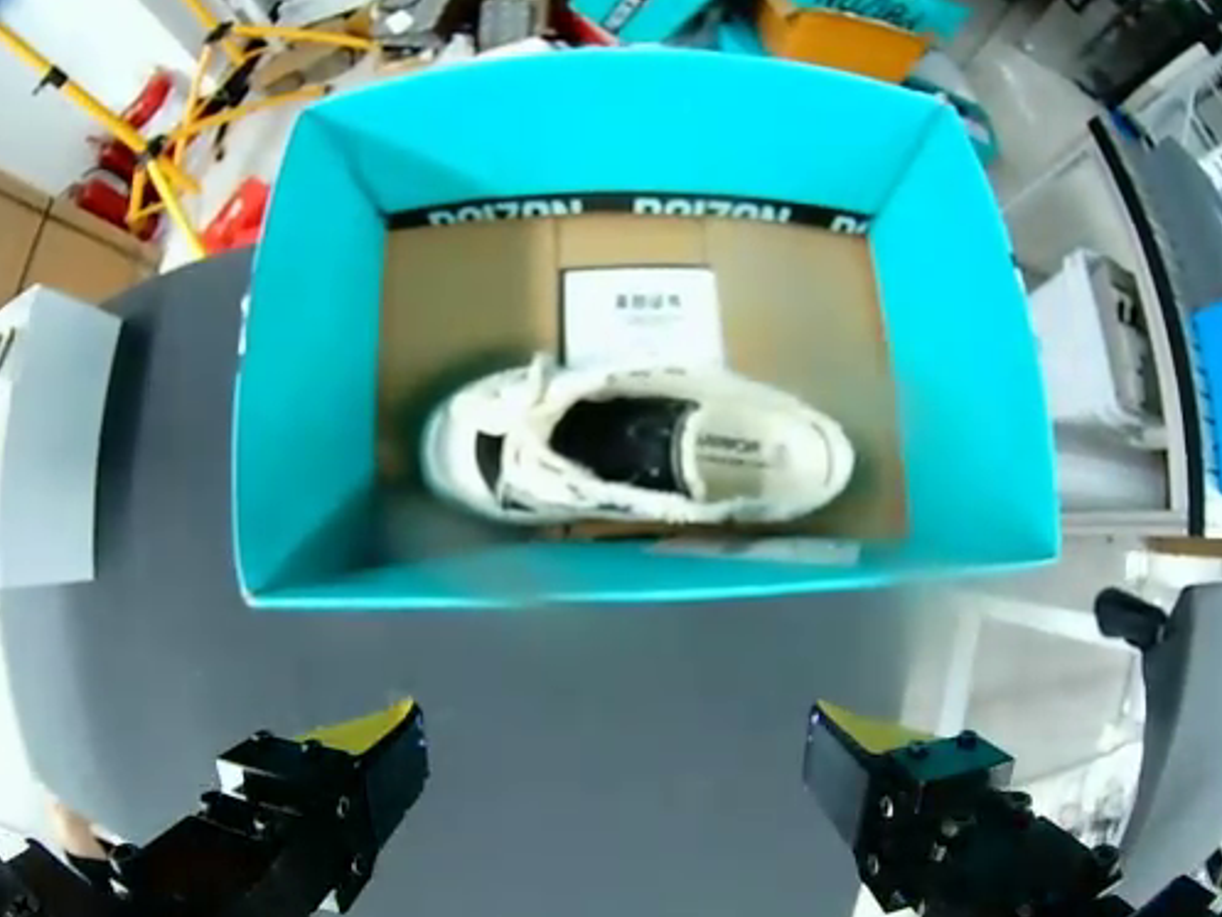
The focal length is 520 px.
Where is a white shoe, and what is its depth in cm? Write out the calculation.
Pixel: (534, 446)
Edge pixels: (639, 369), (639, 519)
Size in the image = 519 - 369 = 150 px
Physical size ≈ 7.8 cm
Distance = focal length × physical size / size in the image = 520 × 7.8 / 150 = 27.0 cm
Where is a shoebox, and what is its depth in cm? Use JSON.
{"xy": [419, 249], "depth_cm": 33.6}
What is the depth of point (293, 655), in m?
0.35
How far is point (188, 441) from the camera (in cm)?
34.5
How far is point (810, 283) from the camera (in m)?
0.34
